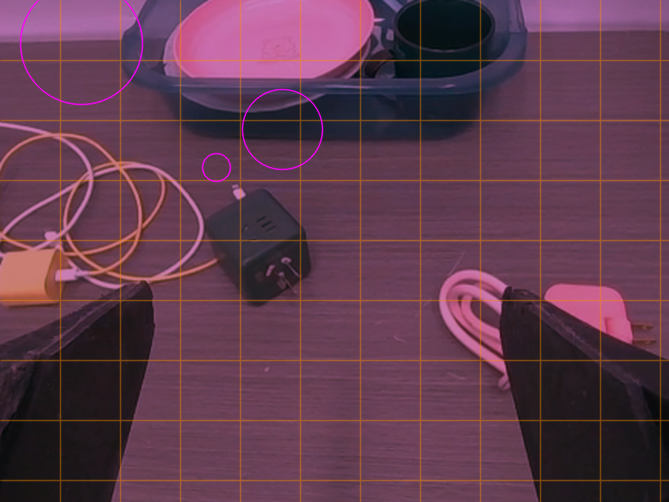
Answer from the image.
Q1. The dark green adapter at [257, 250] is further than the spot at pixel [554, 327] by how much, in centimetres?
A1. 30.6

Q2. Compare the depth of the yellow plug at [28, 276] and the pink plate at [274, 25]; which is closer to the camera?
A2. yellow plug

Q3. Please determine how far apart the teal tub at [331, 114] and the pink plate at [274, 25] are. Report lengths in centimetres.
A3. 15.2

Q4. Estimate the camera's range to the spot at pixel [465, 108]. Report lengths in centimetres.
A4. 52.7

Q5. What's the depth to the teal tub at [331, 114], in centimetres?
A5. 53.4

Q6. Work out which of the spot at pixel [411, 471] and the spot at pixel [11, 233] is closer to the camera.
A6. spot at pixel [411, 471]

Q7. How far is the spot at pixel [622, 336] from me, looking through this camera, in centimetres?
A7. 40.4

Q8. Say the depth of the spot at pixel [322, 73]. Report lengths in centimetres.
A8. 55.2

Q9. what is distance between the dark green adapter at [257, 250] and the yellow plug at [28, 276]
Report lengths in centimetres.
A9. 18.5

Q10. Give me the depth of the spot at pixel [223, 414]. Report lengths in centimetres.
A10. 40.9

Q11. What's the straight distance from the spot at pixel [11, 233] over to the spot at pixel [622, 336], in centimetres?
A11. 49.4

